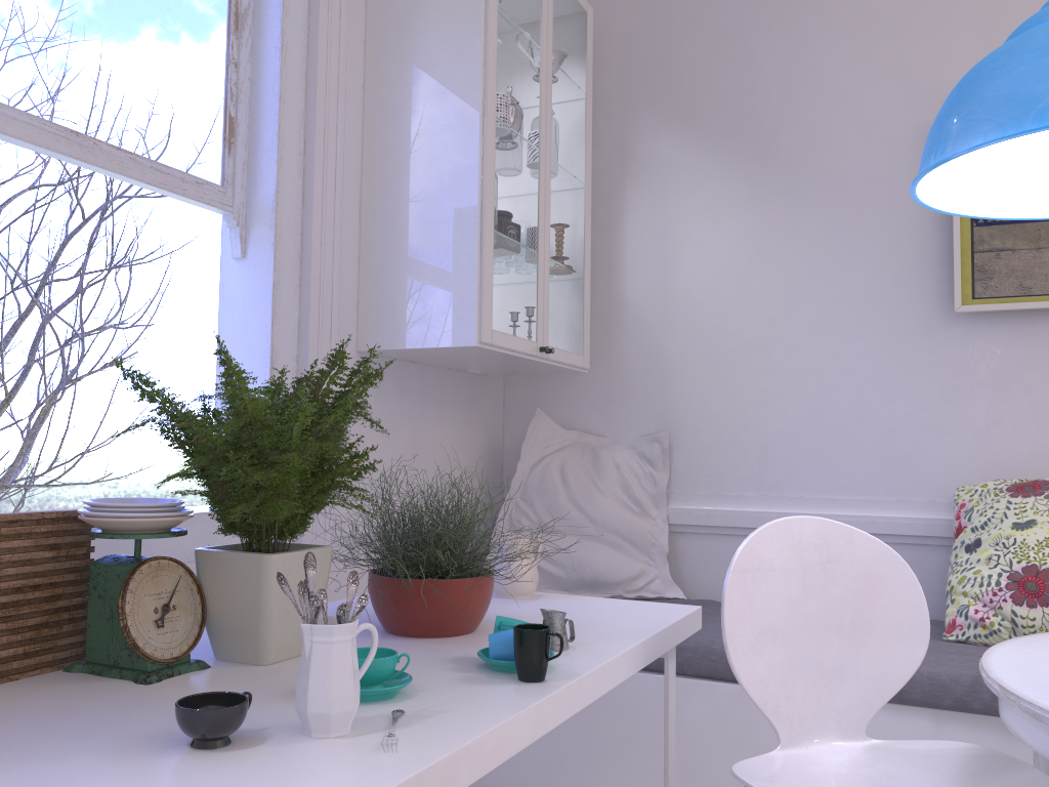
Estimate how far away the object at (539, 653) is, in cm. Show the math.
Endpoints: (538, 624), (538, 682)
True span ≈ 8.6 cm
Span in the image = 682 − 624 = 58 px
Focal length ≈ 910 px
Depth = focal length × true span / span in the image = 910 × 8.6 / 58 = 134.9 cm
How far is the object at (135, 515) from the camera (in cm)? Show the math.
Endpoints: (78, 514), (192, 514)
True span ≈ 17.4 cm
Span in the image = 192 − 78 = 114 px
Depth = focal length × true span / span in the image = 910 × 17.4 / 114 = 138.9 cm
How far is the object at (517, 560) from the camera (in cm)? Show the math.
Endpoints: (526, 527), (519, 598)
True span ≈ 16.9 cm
Span in the image = √((526 − 519)² + (598 − 527)²) = 71 px
Depth = focal length × true span / span in the image = 910 × 16.9 / 71 = 216.6 cm
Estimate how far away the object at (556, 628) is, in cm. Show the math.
Endpoints: (555, 610), (555, 648)
True span ≈ 6.7 cm
Span in the image = 648 − 610 = 38 px
Depth = focal length × true span / span in the image = 910 × 6.7 / 38 = 160.4 cm
